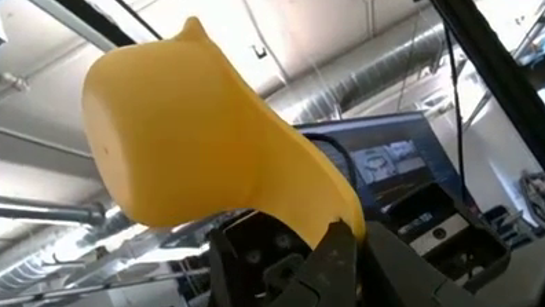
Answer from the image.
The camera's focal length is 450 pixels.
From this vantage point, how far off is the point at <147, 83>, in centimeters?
13

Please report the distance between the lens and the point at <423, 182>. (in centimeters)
128

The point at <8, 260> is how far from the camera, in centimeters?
480

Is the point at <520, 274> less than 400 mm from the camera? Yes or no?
No

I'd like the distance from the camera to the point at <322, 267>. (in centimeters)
8

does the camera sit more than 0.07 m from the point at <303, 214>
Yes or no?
Yes

